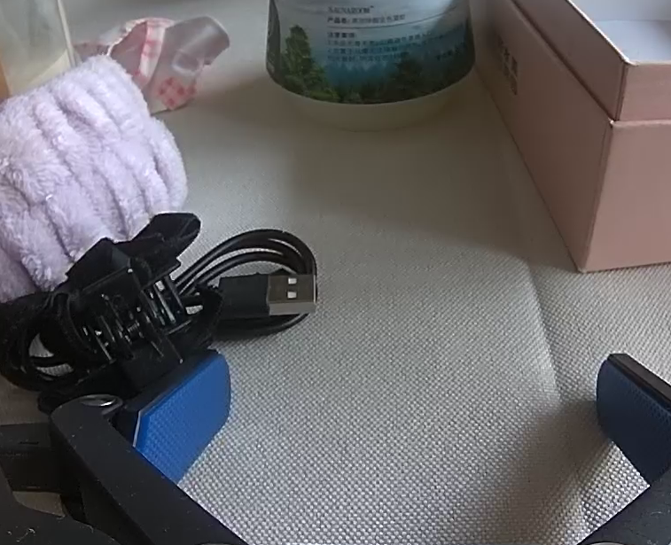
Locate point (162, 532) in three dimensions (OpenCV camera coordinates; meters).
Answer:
(-0.020, 0.029, 0.070)

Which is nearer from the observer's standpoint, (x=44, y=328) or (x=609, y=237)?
(x=44, y=328)

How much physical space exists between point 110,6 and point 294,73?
0.705ft

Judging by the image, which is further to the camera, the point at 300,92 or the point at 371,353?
the point at 300,92

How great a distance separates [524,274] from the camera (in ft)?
0.63

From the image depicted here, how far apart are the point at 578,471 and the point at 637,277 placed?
2.83 inches

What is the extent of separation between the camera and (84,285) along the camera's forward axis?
149mm

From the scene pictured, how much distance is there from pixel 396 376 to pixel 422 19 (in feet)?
0.43

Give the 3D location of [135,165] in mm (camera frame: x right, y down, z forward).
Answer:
(-58, -29, 182)

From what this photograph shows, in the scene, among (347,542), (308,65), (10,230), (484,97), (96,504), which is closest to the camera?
(96,504)

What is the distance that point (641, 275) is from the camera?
187mm

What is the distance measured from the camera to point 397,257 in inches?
7.91

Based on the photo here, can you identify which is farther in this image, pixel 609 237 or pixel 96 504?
pixel 609 237

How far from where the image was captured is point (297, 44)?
0.24 meters

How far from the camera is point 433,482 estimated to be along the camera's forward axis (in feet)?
0.47

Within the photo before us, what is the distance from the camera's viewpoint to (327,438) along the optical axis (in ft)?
0.51

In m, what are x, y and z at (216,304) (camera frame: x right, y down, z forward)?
(-0.030, 0.008, 0.168)

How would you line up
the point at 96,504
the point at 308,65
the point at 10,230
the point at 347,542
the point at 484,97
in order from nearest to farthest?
1. the point at 96,504
2. the point at 347,542
3. the point at 10,230
4. the point at 308,65
5. the point at 484,97

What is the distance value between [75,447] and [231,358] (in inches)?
3.57

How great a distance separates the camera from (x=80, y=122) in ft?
0.56

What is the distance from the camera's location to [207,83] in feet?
0.96

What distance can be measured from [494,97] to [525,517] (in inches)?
7.12

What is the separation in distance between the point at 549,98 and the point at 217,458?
14.5 cm
